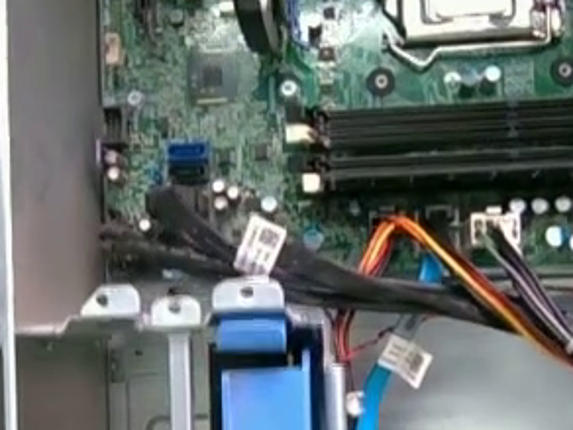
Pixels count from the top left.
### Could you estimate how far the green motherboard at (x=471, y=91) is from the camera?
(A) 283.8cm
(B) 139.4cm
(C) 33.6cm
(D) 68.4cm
(C)

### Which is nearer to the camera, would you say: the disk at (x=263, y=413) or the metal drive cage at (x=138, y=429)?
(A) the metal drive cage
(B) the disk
(B)

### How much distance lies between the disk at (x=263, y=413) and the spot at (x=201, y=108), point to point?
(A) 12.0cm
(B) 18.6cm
(B)

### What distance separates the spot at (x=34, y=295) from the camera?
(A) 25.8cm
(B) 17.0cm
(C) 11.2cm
(A)

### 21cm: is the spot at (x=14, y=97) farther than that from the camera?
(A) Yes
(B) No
(A)

